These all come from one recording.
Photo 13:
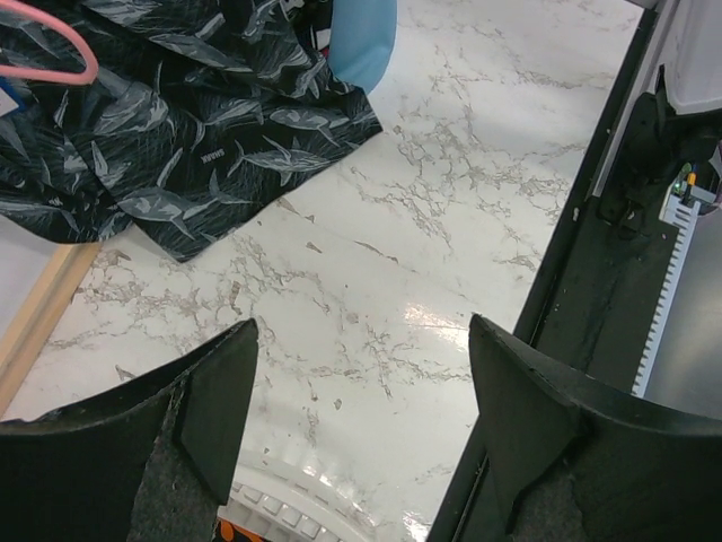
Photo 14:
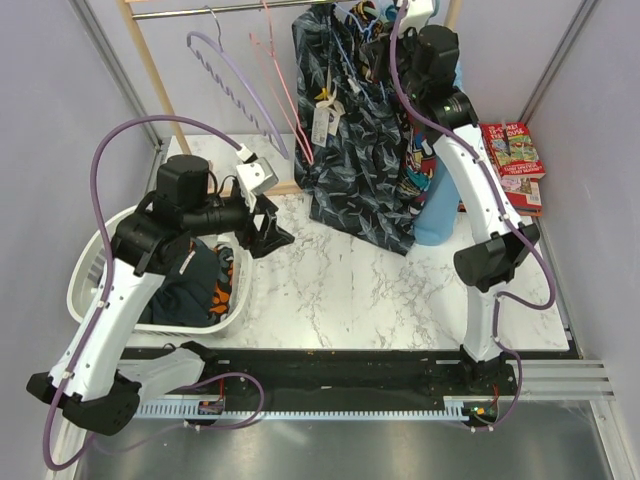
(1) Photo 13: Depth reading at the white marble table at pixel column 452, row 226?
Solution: Estimated at 52.7 centimetres.
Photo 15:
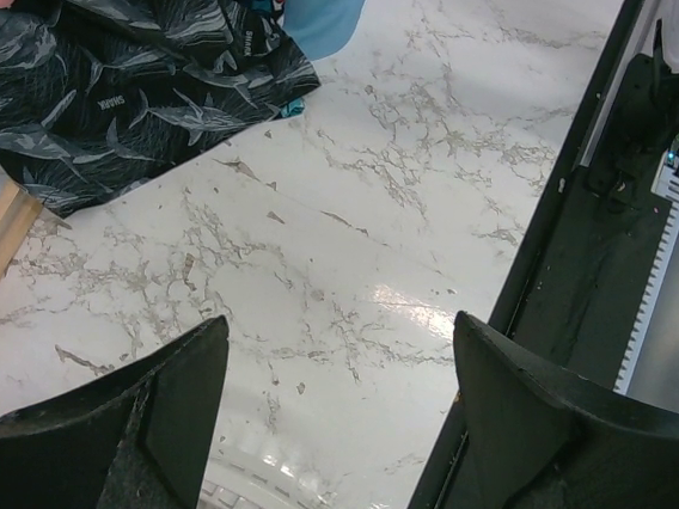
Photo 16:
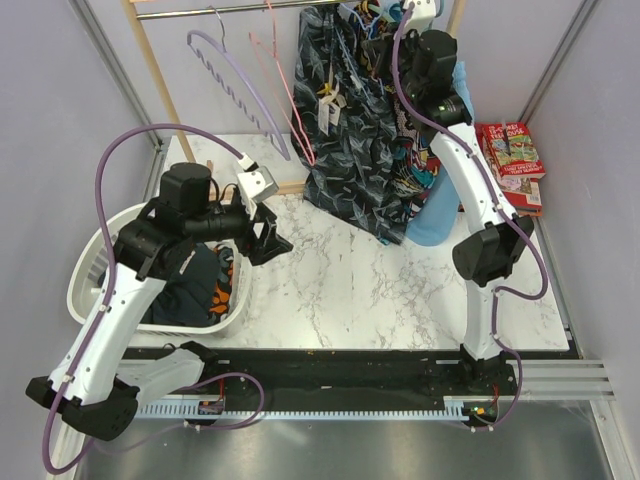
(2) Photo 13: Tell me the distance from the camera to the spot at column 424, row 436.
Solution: 46.3 centimetres, roughly.
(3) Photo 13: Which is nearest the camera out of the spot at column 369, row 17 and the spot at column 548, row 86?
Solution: It's the spot at column 369, row 17.
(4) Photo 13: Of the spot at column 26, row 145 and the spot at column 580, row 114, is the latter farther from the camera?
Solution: yep
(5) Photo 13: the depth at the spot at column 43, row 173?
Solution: Estimated at 45.6 centimetres.
